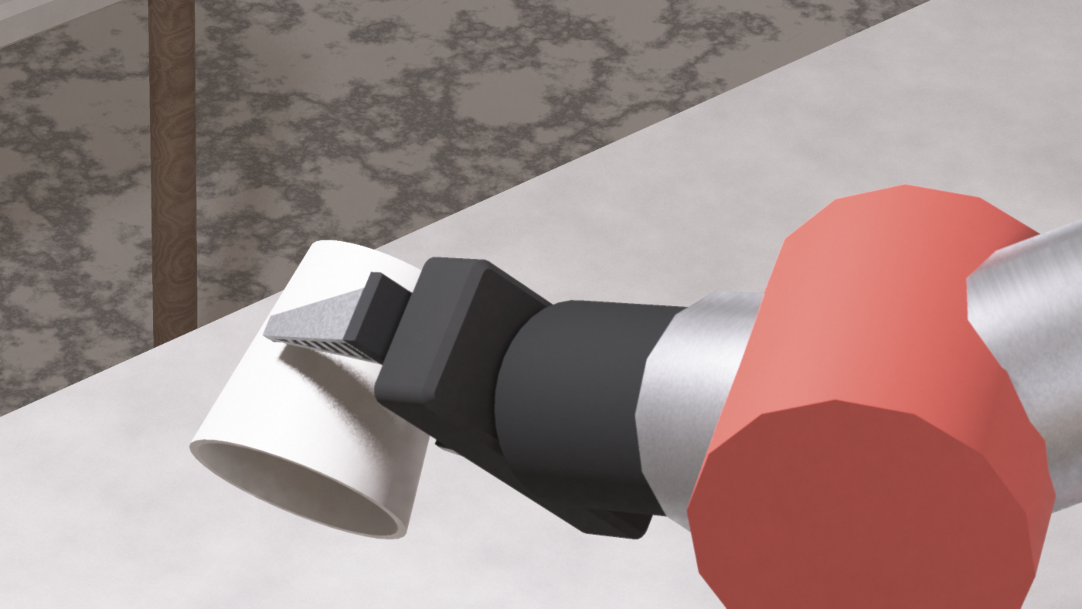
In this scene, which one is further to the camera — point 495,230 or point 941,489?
point 495,230

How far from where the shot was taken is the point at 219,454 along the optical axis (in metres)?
1.61

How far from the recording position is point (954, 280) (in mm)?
1381

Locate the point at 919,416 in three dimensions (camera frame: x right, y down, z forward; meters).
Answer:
(0.104, 0.031, 1.331)

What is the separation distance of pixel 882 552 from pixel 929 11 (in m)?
1.08

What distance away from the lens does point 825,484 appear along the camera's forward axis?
1.35 metres

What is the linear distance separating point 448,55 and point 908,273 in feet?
7.28

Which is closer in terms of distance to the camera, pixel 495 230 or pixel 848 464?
pixel 848 464

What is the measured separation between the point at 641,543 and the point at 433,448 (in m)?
0.11

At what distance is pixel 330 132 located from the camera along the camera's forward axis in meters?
3.50

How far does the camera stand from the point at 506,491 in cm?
209.2

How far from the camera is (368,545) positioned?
205.9cm

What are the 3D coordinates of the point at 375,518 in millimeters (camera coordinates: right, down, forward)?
(-55, 72, 1611)

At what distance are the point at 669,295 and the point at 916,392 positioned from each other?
0.88 metres

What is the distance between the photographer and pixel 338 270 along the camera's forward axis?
5.191 ft

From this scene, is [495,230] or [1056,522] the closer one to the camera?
[1056,522]

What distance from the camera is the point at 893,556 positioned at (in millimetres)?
1361
